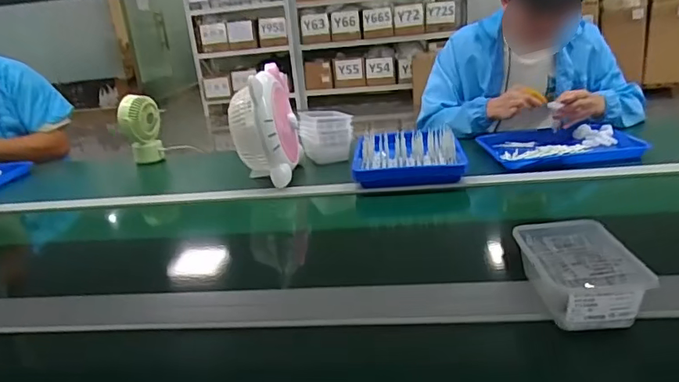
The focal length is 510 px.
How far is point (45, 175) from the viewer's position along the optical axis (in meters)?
1.695

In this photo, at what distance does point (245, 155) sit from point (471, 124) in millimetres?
641

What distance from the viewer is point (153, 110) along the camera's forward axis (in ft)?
4.932

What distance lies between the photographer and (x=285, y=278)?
4.227 ft

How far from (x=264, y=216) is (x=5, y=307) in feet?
3.095

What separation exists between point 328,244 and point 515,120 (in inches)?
28.15

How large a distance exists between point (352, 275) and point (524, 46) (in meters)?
0.801

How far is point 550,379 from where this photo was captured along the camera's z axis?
703mm

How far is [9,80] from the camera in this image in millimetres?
1669

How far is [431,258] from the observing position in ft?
3.987

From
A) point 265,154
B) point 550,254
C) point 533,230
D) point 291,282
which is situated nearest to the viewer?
point 550,254

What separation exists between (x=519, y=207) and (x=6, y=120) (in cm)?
169.8

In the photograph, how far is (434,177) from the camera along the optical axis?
3.583ft

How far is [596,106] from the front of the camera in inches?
51.07

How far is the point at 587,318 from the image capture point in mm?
568

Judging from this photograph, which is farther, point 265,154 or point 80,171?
point 80,171

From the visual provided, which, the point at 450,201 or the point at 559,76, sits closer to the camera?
the point at 450,201

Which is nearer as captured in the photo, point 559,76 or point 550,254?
point 550,254

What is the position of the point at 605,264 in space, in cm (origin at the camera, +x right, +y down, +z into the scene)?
(31.0, 8.5, 58.7)

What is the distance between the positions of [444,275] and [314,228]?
381 millimetres

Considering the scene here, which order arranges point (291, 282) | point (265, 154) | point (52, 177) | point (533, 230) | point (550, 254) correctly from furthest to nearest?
point (52, 177) > point (291, 282) > point (265, 154) > point (533, 230) > point (550, 254)

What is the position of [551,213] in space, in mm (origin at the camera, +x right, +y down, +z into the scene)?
(662, 69, 1574)

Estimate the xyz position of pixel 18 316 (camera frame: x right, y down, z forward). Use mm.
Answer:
(-985, 385, 1551)
